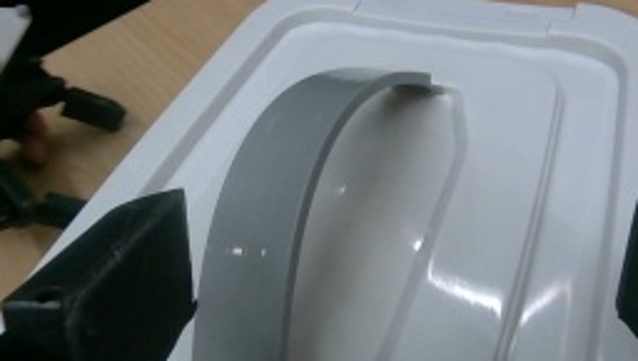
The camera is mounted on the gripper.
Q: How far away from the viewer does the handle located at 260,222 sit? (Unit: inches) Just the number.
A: 4.9
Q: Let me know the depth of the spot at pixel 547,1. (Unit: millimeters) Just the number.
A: 425
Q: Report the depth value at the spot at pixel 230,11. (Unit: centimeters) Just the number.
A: 48.9
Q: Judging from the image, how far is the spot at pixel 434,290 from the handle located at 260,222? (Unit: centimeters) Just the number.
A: 5.5
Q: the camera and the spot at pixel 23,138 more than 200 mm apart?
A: yep
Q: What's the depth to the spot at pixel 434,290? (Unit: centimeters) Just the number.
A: 14.8
